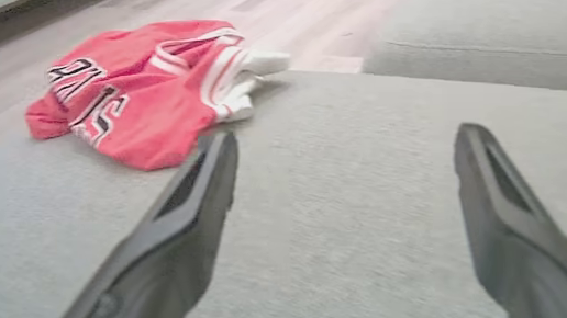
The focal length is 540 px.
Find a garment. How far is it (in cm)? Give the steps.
Location: (155, 80)
Opposite edges: (27, 118), (261, 77)
Span in the image = sqrt((261 - 27)**2 + (118 - 77)**2) = 238 px
True span ~ 21.7 cm
Depth = focal length * true span / span in the image = 540 * 21.7 / 238 = 49.2 cm
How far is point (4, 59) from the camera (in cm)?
188.3
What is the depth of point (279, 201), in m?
0.334
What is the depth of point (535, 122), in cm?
37.6
